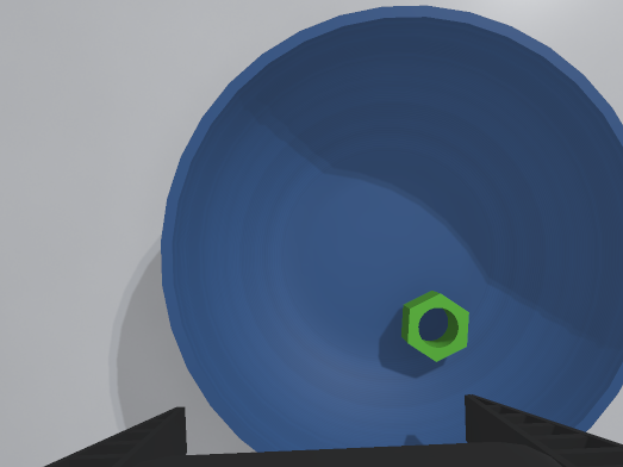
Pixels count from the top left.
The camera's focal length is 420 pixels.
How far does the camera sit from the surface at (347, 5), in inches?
About 6.0 inches
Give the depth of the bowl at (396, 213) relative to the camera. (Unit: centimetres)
About 14.6 centimetres
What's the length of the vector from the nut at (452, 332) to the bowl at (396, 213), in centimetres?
About 4.4 centimetres
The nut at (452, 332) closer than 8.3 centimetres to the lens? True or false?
False
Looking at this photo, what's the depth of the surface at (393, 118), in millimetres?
About 140 millimetres
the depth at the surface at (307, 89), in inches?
About 5.1 inches
